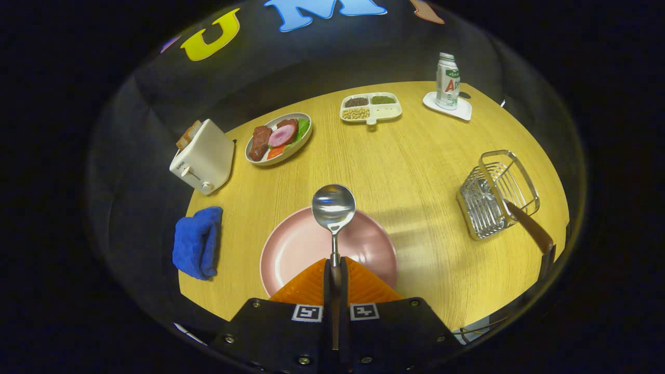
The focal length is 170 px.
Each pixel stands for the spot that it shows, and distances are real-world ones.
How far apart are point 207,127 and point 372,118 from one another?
1.518 feet

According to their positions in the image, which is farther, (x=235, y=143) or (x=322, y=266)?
(x=235, y=143)

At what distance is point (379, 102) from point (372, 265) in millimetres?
467

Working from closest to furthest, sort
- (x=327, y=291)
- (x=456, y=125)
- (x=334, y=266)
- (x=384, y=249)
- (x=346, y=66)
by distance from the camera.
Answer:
(x=327, y=291) → (x=334, y=266) → (x=384, y=249) → (x=456, y=125) → (x=346, y=66)

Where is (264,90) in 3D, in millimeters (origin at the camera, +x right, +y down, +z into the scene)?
(-285, -451, 493)

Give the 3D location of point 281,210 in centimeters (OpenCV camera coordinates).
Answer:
(-10.6, 4.3, 30.3)

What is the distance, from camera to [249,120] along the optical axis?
62.1 cm

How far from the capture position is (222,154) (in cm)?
38.7

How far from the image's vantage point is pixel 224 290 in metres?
0.220

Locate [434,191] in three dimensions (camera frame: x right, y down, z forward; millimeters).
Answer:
(161, 3, 246)

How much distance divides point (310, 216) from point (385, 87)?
0.575 m

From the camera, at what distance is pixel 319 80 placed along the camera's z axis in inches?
19.30

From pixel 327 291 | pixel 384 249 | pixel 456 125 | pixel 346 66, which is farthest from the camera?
pixel 346 66

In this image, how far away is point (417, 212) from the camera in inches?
9.35

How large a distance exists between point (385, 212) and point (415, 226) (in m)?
0.055

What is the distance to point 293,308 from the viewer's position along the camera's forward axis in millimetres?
60

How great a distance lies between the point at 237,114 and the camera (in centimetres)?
57.4

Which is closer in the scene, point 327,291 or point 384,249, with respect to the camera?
point 327,291

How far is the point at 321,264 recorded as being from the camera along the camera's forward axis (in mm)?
130

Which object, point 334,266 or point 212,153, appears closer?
point 334,266

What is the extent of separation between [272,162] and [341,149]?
160 mm

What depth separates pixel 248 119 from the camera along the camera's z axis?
61.7cm

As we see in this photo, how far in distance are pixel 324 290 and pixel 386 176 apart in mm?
242
